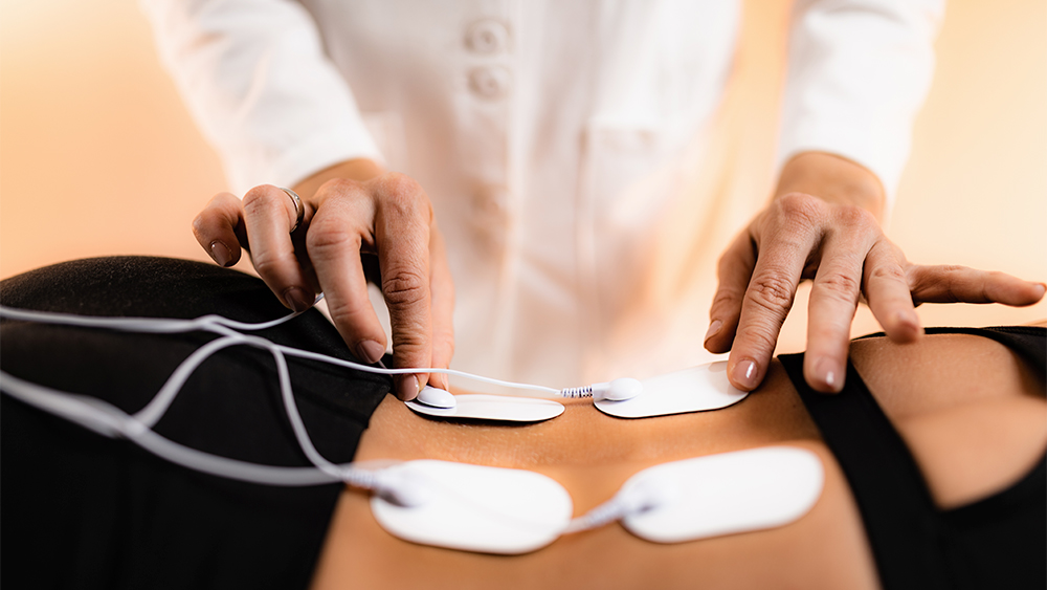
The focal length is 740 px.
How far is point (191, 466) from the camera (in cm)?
28.6
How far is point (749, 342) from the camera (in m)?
0.389
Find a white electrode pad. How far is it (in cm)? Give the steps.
Pixel: (475, 508)
Edge pixels: (371, 502), (570, 512)
Span in the image = √((570 − 371)² + (512 − 502)²) = 199 px
Physical span ≈ 8.6 cm
Distance from the camera = focal length × physical span ÷ span in the image = 740 × 8.6 ÷ 199 = 32.0 cm
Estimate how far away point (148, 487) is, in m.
0.281
